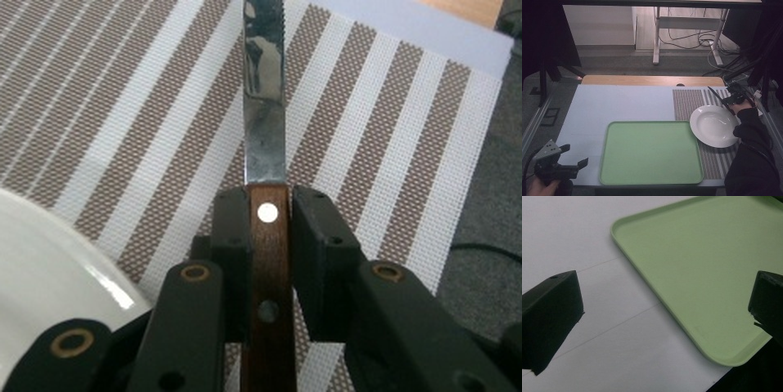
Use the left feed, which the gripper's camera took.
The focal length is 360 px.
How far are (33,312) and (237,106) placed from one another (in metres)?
0.11

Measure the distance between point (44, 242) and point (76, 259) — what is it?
0.035ft

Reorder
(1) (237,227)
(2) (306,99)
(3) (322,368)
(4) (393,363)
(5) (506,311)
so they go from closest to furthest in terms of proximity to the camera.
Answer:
(4) (393,363) → (1) (237,227) → (3) (322,368) → (2) (306,99) → (5) (506,311)

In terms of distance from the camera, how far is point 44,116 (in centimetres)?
14.4

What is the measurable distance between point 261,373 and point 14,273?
0.08m

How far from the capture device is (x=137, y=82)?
5.94 inches

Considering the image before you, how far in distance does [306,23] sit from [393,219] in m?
0.10

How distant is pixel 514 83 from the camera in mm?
943

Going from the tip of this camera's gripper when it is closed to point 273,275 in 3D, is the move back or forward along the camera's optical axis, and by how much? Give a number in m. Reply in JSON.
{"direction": "back", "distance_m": 0.025}

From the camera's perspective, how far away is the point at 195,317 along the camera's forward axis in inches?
2.26

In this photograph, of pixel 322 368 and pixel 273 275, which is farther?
pixel 322 368

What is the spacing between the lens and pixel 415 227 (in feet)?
0.48

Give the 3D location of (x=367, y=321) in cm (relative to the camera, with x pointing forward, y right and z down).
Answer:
(6.4, 1.9, 2.2)

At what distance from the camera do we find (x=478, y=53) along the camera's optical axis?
0.554 feet

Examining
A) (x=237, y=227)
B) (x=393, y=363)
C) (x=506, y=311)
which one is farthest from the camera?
(x=506, y=311)

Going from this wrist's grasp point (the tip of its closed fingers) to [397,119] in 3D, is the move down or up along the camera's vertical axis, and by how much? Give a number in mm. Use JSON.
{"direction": "up", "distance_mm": 39}

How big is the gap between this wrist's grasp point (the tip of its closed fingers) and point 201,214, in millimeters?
36

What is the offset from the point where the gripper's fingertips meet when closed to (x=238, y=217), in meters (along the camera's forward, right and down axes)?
(-0.029, -0.006, -0.001)

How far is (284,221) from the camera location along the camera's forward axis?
0.303 ft

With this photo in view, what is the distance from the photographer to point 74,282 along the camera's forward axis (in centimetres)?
9.8

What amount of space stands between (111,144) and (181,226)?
0.150 ft

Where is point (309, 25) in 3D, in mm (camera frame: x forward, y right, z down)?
(164, 22, -78)

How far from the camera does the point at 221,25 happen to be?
6.33 inches

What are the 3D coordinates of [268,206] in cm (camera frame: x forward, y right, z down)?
(9.3, 0.2, 0.3)

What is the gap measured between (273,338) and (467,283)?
85.0 centimetres

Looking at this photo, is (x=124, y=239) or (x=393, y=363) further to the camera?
(x=124, y=239)

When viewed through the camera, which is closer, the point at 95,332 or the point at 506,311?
the point at 95,332
